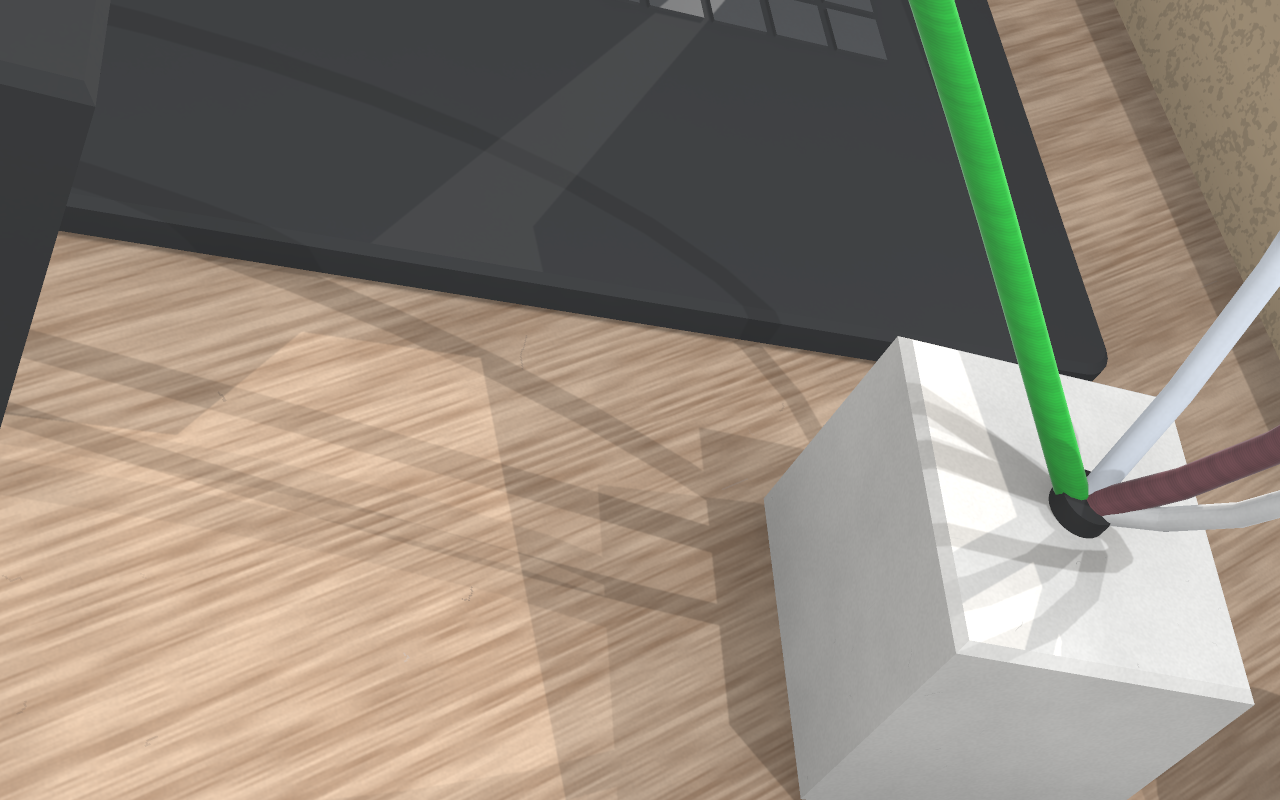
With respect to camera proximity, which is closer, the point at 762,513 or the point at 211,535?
the point at 211,535

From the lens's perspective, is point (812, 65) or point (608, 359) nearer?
point (608, 359)

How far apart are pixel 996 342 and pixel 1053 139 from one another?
11.0cm

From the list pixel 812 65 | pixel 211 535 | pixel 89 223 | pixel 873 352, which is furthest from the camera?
pixel 812 65

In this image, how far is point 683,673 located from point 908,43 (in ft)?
0.74

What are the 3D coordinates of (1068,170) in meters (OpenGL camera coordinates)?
(0.125, 0.067, -0.578)

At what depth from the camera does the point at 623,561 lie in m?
0.42

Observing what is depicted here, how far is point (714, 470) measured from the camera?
1.481 ft

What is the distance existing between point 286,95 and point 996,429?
0.18m

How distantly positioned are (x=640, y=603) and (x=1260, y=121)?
27.2 cm

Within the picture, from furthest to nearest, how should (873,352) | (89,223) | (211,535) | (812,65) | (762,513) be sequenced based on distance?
(812,65) → (873,352) → (762,513) → (89,223) → (211,535)

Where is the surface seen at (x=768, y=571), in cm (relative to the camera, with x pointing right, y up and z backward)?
(2.9, -3.8, -44.0)

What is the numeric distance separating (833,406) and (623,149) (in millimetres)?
81

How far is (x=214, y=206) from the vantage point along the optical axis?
0.42 metres

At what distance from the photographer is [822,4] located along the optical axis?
0.56 m

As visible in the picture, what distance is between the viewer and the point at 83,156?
1.359ft

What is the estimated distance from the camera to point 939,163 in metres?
0.53

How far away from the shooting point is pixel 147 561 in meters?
0.38

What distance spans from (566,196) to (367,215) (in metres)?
0.05

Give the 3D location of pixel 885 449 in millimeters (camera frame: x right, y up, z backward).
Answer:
(50, -10, -401)

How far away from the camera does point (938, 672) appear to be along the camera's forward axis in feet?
1.20

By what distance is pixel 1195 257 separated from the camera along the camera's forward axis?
579 millimetres

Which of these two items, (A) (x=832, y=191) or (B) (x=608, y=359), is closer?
(B) (x=608, y=359)
